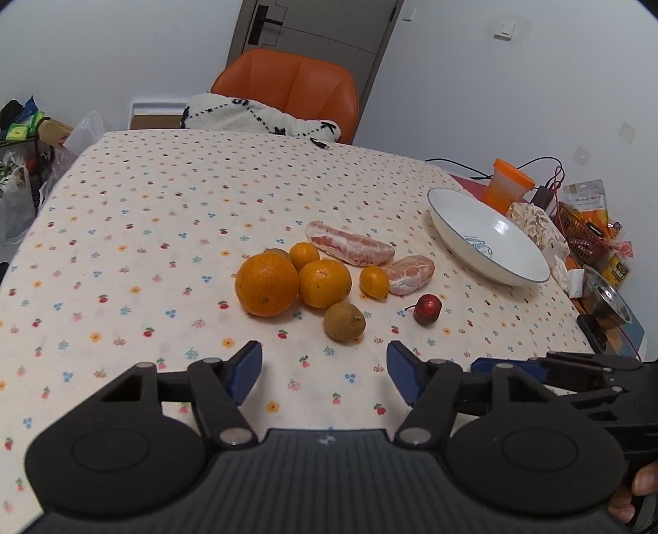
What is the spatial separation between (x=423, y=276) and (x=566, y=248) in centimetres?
40.6

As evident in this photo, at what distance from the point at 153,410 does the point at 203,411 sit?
0.01m

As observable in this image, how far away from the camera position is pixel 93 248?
0.20m

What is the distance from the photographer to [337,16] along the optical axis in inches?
49.09

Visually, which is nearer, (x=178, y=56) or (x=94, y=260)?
(x=94, y=260)

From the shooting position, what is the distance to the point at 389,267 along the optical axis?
27.6 centimetres

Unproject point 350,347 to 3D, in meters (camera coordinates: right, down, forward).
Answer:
(0.016, 0.050, 0.207)

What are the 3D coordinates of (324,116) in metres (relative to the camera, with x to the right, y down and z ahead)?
(-0.007, -0.496, 0.874)

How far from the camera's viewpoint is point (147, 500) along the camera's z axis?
3.6cm

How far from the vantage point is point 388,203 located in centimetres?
41.1

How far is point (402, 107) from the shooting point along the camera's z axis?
1421 millimetres

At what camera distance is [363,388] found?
18.5 centimetres

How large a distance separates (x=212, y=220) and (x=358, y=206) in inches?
7.24

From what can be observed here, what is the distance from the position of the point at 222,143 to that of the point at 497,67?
115.4 cm

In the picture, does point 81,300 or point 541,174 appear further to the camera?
point 541,174

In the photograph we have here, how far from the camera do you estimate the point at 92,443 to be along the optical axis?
45 mm

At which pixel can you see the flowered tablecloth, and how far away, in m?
(123,214), 0.240 m

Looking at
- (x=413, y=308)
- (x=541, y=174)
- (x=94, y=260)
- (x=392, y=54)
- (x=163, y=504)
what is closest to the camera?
(x=163, y=504)
